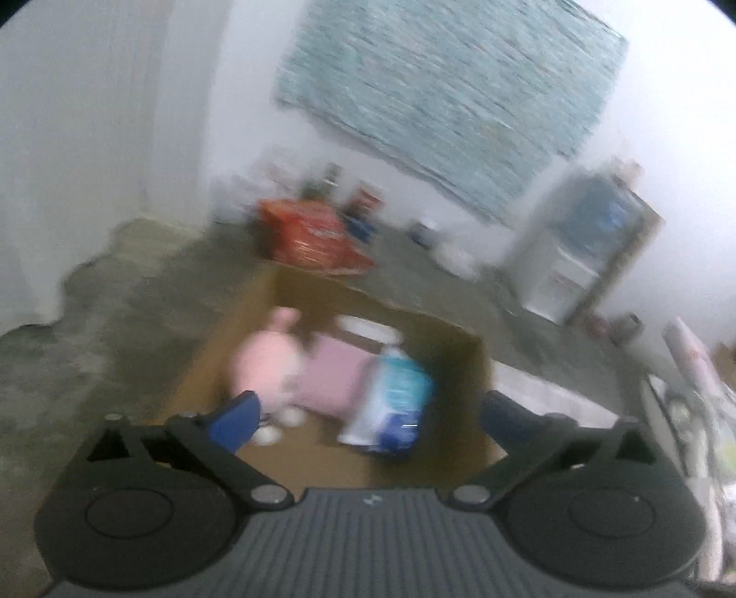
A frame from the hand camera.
<question>Quick one: how much further out is the point at <149, 126> than the blue-and-white plastic wipes pack at <391, 405> in centimetres?</question>
<answer>51.0cm</answer>
<question>Determine whether the brown cardboard box at <465, 350> or the point at <413, 252> is closer to the camera.</question>
<answer>the brown cardboard box at <465, 350></answer>
<question>How far away from the viewer does the point at <487, 63> sit in centimetres?</question>
<answer>111.3cm</answer>
